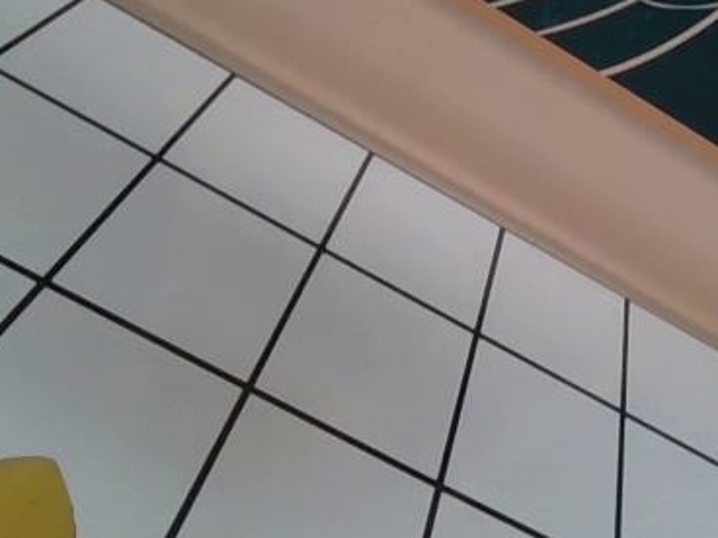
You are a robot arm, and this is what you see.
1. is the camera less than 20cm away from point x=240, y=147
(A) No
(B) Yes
A
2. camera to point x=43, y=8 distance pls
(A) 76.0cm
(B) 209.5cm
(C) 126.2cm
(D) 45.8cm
D
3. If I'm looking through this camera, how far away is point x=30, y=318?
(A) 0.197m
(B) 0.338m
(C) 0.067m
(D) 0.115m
B
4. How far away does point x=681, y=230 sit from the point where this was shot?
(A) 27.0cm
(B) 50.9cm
B
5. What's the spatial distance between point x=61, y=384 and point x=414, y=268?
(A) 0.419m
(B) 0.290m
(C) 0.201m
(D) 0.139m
C
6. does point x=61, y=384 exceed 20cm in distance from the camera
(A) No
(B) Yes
B
